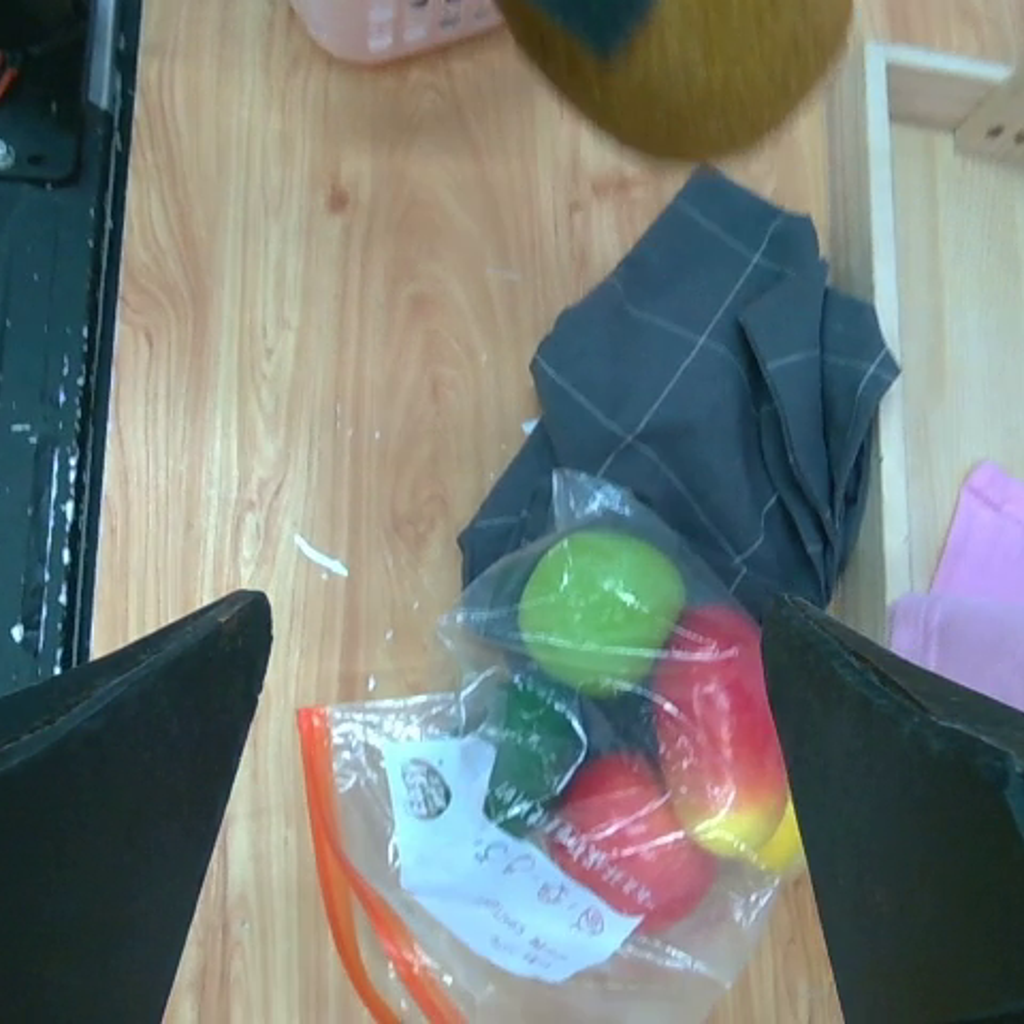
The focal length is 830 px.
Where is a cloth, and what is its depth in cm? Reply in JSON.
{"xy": [705, 385], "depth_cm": 45.6}
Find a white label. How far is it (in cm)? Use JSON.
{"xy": [493, 856], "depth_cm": 32.4}
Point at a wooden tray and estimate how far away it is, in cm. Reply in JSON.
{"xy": [1003, 321], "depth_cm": 54.4}
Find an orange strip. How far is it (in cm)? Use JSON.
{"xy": [336, 865], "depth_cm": 33.5}
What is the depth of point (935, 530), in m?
0.502
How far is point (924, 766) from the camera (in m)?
0.087
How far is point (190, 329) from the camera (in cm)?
45.0
